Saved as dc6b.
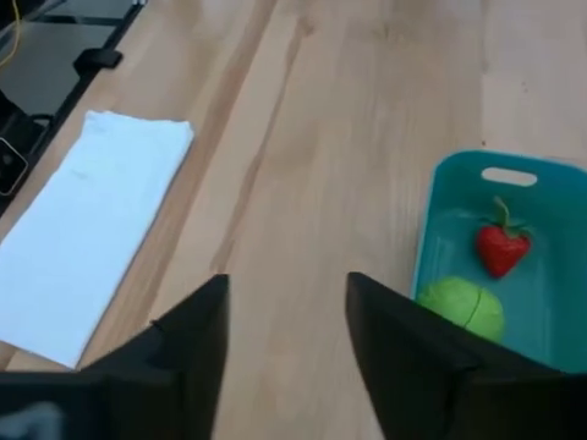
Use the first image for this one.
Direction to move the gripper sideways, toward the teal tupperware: right.
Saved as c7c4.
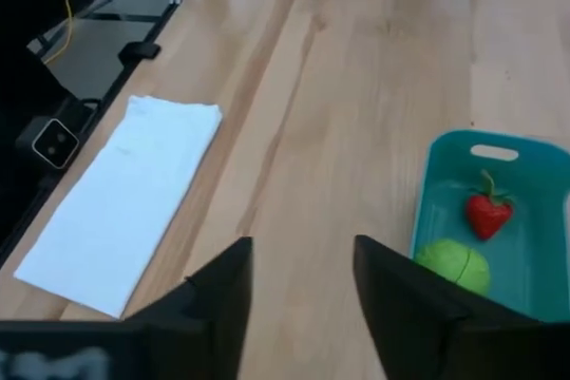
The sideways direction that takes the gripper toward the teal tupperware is right.
